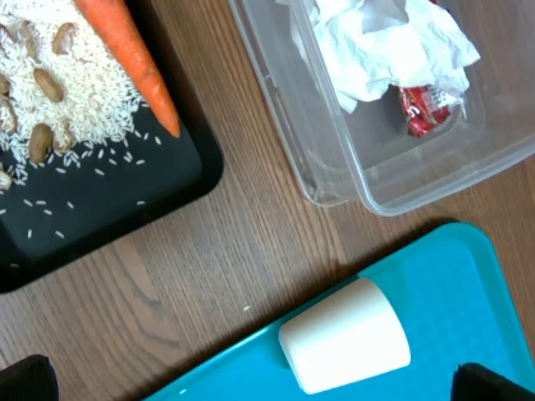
The along-axis distance from the fingertips to the white cup near (x=343, y=340) works out to 18.0 cm.
The carrot near (x=101, y=18) sits 26.7 cm from the gripper's fingertips.
Measured left/right from the fingertips, the white cup near (x=343, y=340) sits 6.9 cm right.
